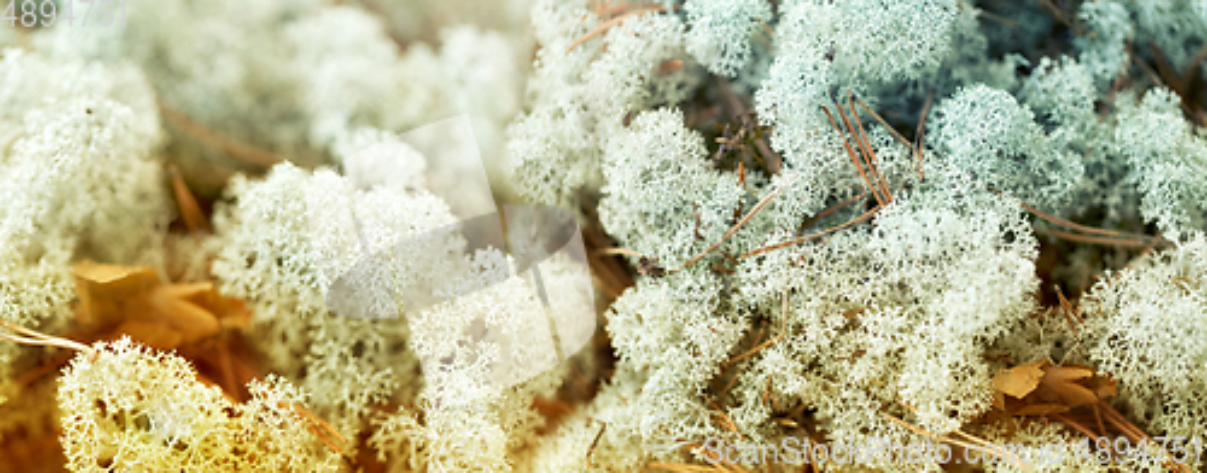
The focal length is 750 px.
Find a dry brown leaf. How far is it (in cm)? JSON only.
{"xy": [153, 305], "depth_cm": 22.2}
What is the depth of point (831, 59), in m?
0.20
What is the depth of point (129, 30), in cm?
23.8
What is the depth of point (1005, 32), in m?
0.25
